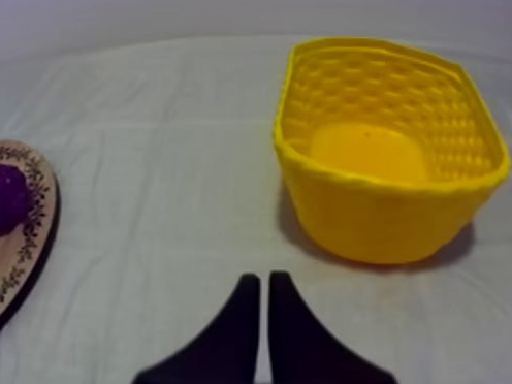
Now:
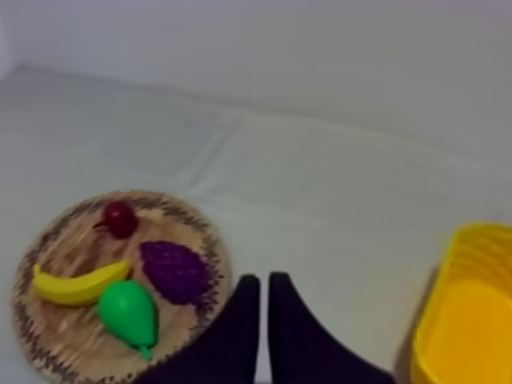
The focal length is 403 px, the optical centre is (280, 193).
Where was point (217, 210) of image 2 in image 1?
[40, 138]
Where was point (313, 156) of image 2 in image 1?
[136, 70]
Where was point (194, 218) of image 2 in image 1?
[17, 149]
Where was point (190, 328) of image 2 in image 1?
[18, 251]
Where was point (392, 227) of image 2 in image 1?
[233, 102]
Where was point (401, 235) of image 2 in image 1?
[245, 107]
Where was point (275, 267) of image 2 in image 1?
[107, 168]
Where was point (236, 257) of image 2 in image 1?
[64, 171]
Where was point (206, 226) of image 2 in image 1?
[29, 152]
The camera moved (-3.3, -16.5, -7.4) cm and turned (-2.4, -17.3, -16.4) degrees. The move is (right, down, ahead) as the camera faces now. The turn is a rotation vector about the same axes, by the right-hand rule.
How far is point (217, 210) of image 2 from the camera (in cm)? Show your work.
In image 1: (40, 138)
Lens distortion: too large to triangulate
Depth by eye ≈ 54.4 cm
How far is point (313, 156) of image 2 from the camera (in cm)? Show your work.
In image 1: (136, 70)
Lens distortion: too large to triangulate
Depth by eye ≈ 61.3 cm
